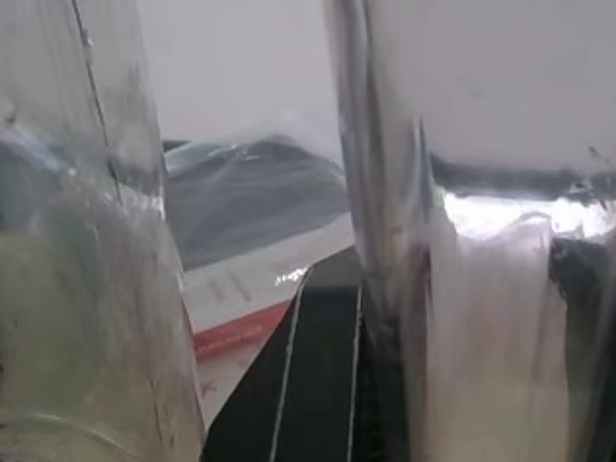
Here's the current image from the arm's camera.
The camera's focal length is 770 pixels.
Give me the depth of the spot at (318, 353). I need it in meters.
0.07 m
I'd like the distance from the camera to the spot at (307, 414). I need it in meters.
0.06 m
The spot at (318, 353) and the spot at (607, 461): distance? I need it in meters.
0.03 m
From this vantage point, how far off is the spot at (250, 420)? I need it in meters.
0.07 m
